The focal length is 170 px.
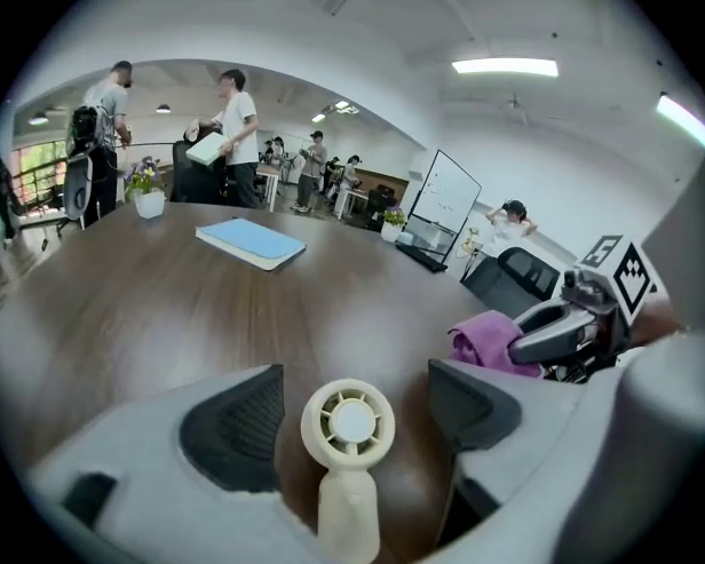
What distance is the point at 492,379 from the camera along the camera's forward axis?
0.049 m

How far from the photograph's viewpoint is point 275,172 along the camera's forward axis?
234.2 centimetres

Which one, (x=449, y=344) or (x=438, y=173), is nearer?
(x=449, y=344)

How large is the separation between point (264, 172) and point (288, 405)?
303.0 cm

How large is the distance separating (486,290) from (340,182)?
13.485ft

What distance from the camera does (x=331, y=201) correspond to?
15.371 feet

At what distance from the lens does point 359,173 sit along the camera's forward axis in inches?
181.68

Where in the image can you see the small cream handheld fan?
(350, 495)

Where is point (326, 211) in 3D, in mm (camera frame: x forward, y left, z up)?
(4289, 671, 1850)

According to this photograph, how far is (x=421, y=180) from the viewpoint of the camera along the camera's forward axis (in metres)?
3.169

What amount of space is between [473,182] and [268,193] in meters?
3.885

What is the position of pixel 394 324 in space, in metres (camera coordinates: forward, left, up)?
(0.286, -0.071, -0.073)

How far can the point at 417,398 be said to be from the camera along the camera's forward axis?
0.180 m

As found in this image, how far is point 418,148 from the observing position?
2.956 metres

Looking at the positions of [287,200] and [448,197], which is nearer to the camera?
[448,197]

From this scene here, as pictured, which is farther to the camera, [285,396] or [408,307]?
[408,307]

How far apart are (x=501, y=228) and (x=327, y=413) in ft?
8.113

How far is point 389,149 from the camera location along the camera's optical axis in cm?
364.2
